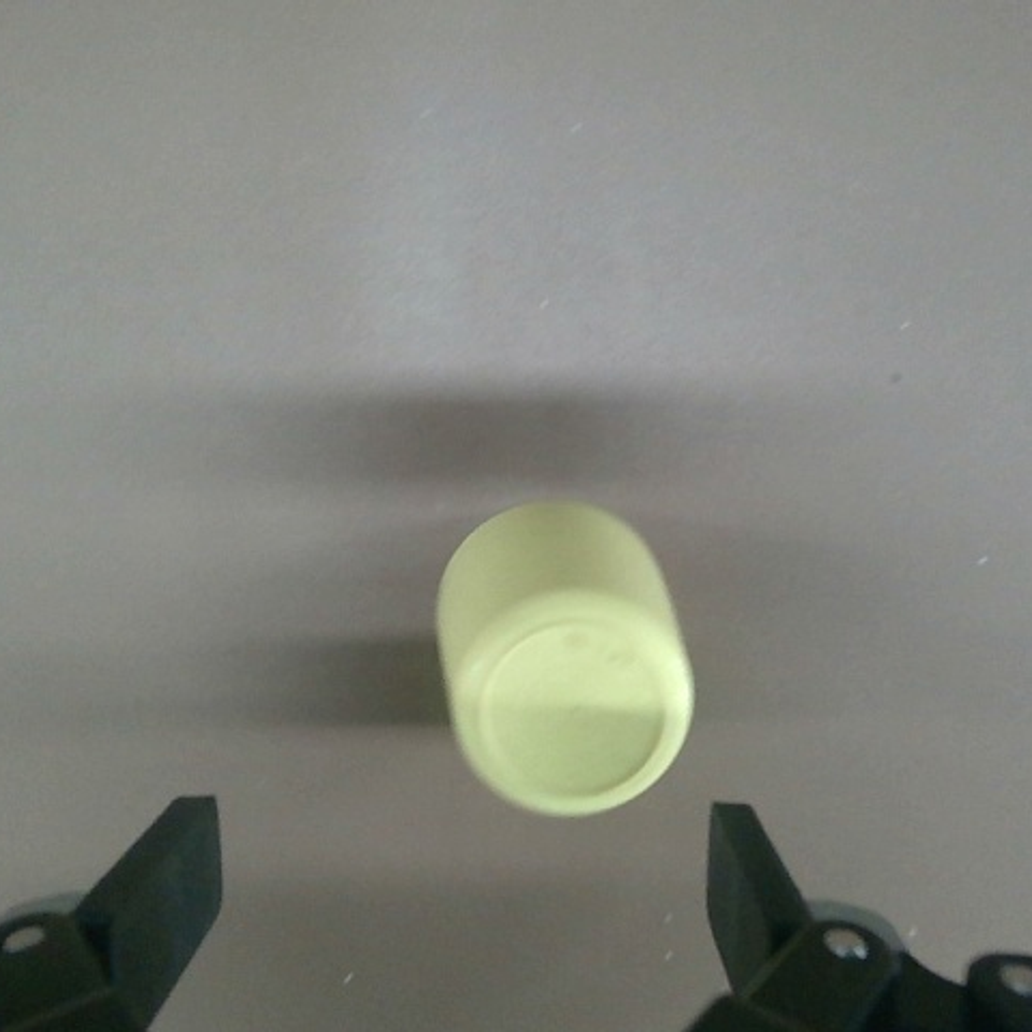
So how far away from us is the yellow cup in this picture? around 189 mm
Give your best guess for how wide the yellow cup is. around 56 mm
